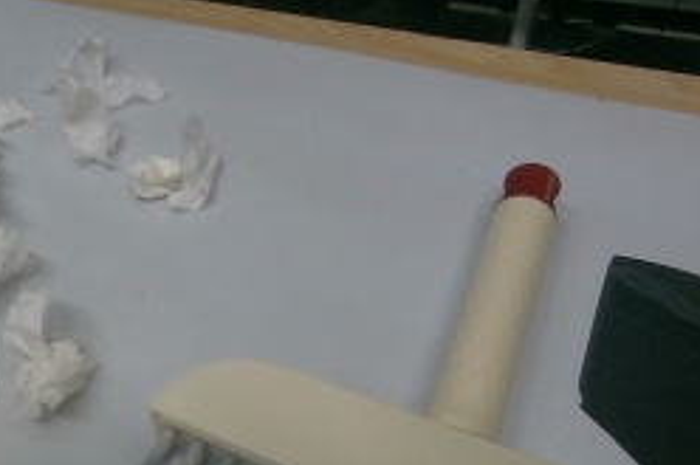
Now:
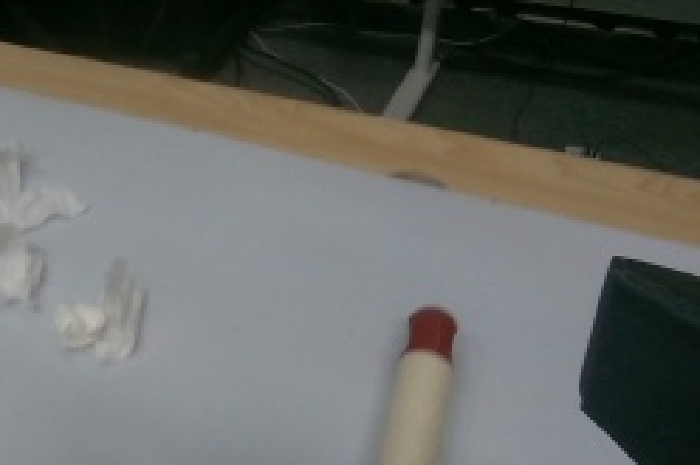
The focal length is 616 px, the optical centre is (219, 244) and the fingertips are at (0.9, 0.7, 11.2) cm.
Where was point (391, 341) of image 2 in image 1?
[484, 202]
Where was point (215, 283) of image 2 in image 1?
[295, 152]
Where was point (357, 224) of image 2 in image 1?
[448, 110]
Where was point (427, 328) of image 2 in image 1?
[527, 178]
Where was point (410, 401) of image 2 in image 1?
[506, 236]
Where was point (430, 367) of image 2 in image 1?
[530, 209]
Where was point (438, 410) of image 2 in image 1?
[538, 247]
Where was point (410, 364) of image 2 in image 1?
[507, 208]
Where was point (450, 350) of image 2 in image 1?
[552, 201]
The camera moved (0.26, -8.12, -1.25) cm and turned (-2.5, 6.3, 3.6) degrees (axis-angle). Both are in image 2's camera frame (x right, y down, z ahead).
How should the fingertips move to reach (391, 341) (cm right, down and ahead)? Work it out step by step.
In image 1: (484, 202)
Lens distortion: small
With the camera's turn undone = (484, 202) rotated by (2.5, -6.3, -3.6) degrees = (404, 163)
Disparity in y = 163 − 341 = -178 px
Pixels from centre = 163 − 244 = -81 px
Depth = (focal length × move down − pixels from centre × move ahead) ÷ disparity = (616 × (-8.12) − (-81) × (-1.25)) ÷ (-178) = (-5001.92 − 101.25) ÷ (-178) = -5103.17 ÷ (-178) = 28.7 cm
Right of the camera = (x − centre x) × depth ÷ focal length = (391 − 219) × 28.7 ÷ 616 = 8.0 cm
Down from the camera = (y − centre y) × depth ÷ focal length = (341 − 244) × 28.7 ÷ 616 = 4.5 cm
Offset = (right, down, depth) − fingertips = (8.0, 4.5, 28.7) − (0.9, 0.7, 11.2) = (7.1, 3.8, 17.5) cm
Between the fingers? no
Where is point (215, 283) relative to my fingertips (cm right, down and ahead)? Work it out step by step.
In image 1: (295, 152)
Lens distortion: small
With the camera's turn undone = (295, 152) rotated by (2.5, -6.3, -3.6) degrees = (220, 123)
Disparity in y = 123 − 283 = -160 px
Pixels from centre = 123 − 244 = -121 px
Depth = (focal length × move down − pixels from centre × move ahead) ÷ disparity = (616 × (-8.12) − (-121) × (-1.25)) ÷ (-160) = (-5001.92 − 151.25) ÷ (-160) = -5153.17 ÷ (-160) = 32.2 cm
Right of the camera = (x − centre x) × depth ÷ focal length = (215 − 219) × 32.2 ÷ 616 = -0.2 cm
Down from the camera = (y − centre y) × depth ÷ focal length = (283 − 244) × 32.2 ÷ 616 = 2.0 cm
Offset = (right, down, depth) − fingertips = (-0.2, 2.0, 32.2) − (0.9, 0.7, 11.2) = (-1.1, 1.3, 21.0) cm
Between the fingers? no
